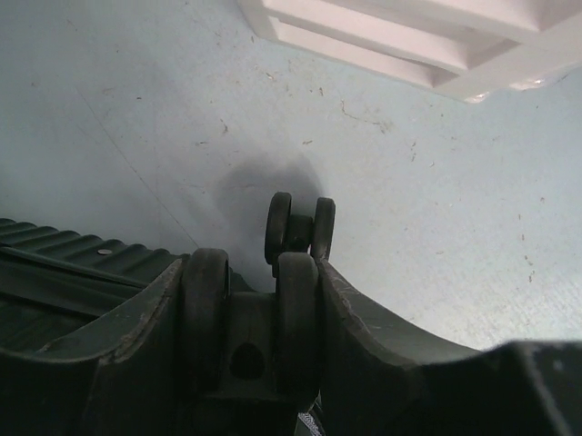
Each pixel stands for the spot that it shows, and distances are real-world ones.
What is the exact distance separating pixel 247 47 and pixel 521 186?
8.41 inches

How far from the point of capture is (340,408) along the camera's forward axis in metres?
0.09

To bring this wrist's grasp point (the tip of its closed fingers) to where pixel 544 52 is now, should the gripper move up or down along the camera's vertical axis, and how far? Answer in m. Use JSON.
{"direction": "up", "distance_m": 0.080}

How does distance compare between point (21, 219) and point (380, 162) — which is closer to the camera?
point (380, 162)

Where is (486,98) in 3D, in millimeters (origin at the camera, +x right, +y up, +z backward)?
(130, 80, -272)

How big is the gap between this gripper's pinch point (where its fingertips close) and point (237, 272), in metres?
0.17

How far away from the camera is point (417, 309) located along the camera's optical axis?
304mm

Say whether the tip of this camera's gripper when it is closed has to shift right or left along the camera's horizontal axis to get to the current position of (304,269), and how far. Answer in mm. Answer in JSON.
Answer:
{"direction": "right", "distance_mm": 19}

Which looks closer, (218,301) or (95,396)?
(95,396)

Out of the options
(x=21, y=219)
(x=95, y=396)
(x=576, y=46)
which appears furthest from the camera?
(x=21, y=219)

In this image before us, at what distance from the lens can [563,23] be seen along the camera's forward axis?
128 mm

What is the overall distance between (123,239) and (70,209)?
2.05 inches

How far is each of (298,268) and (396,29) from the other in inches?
5.40

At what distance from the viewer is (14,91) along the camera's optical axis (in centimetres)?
29.4

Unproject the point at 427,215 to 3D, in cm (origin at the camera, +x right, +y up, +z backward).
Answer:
(9.8, 0.2, -29.0)

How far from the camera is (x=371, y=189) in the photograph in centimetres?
29.0

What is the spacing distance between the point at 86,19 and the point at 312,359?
29.9 cm

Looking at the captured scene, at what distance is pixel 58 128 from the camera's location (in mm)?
297

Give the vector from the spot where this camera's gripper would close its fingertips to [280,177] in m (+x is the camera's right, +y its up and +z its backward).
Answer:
(0.007, 0.048, -0.144)

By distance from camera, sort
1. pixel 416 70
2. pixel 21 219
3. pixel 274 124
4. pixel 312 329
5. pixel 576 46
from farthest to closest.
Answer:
pixel 21 219 → pixel 274 124 → pixel 416 70 → pixel 576 46 → pixel 312 329

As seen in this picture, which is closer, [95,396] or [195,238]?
[95,396]

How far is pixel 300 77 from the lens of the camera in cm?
27.8

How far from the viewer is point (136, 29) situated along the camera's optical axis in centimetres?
27.8

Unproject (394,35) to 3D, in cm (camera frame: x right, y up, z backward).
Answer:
(5.0, 9.0, -19.7)

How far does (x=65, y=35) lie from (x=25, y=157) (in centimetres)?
10.4

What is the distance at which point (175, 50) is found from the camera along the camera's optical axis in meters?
0.28

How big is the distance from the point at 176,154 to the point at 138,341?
241 millimetres
